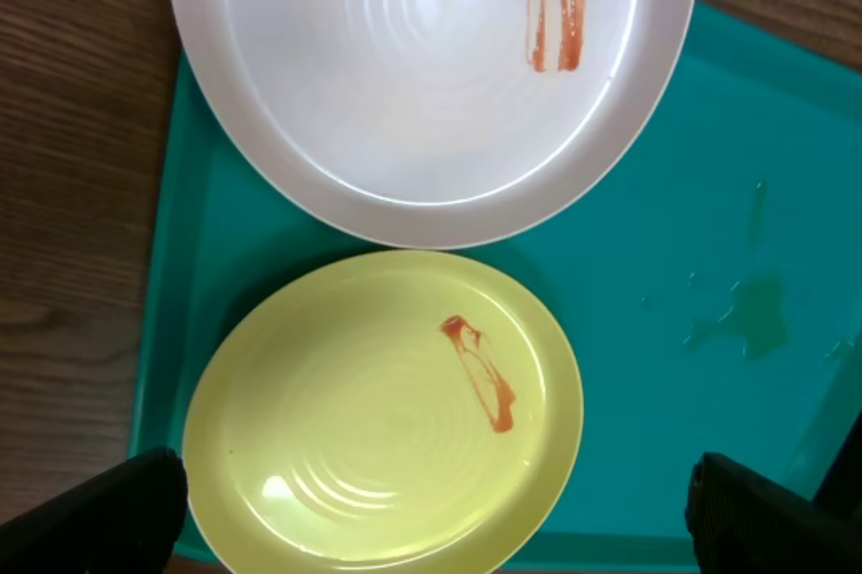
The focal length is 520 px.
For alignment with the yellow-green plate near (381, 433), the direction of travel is left.
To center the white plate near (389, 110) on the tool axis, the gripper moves 1.8 centimetres left and 4.5 centimetres up.
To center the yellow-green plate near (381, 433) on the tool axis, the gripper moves 2.6 centimetres left and 10.6 centimetres down.
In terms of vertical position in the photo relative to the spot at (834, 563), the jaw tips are further up.
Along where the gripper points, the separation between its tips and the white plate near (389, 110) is 15.2 centimetres.
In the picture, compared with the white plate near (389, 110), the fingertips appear lower.
